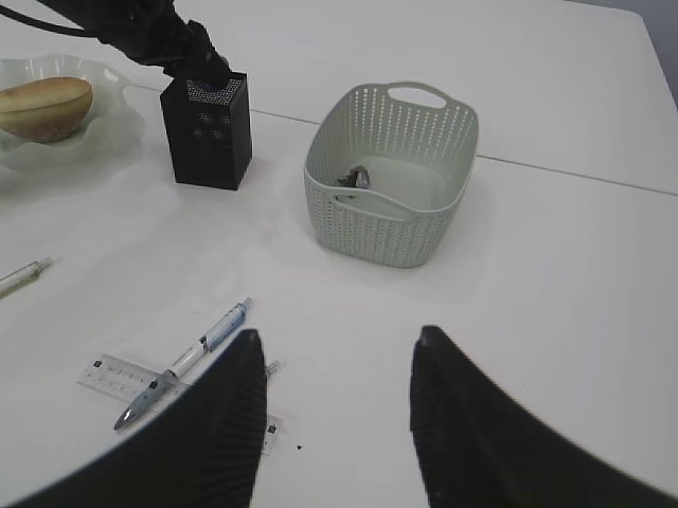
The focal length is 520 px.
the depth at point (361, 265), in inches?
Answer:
20.7 inches.
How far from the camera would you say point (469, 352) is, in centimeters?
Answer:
Estimated at 45.9 centimeters.
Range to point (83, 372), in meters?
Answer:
Depth: 0.423 meters.
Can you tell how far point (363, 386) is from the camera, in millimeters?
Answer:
Its depth is about 429 millimeters.
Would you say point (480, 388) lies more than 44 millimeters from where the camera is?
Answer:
Yes
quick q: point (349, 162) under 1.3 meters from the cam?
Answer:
Yes
